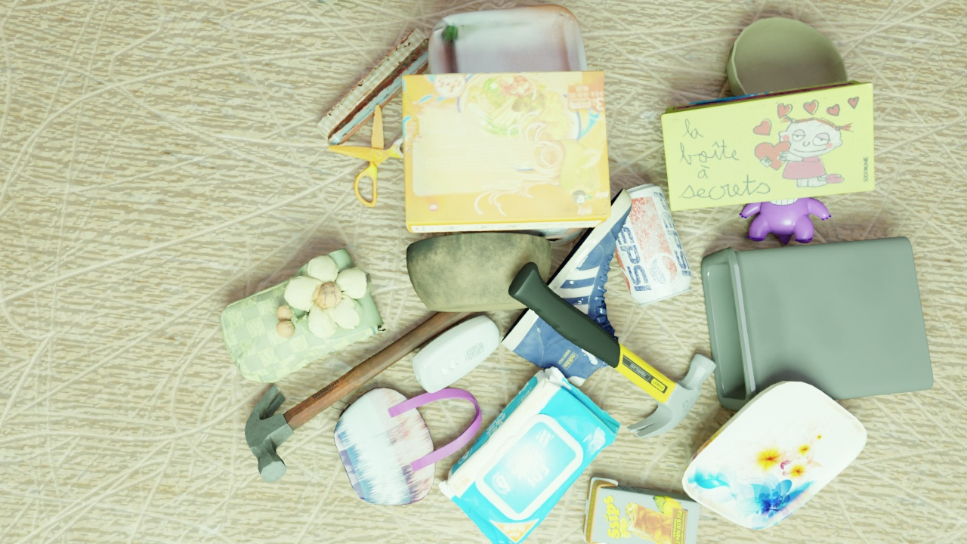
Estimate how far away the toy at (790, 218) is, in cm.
86.8
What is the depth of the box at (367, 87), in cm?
86.7
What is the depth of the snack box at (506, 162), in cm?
68.6
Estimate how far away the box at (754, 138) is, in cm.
80.9
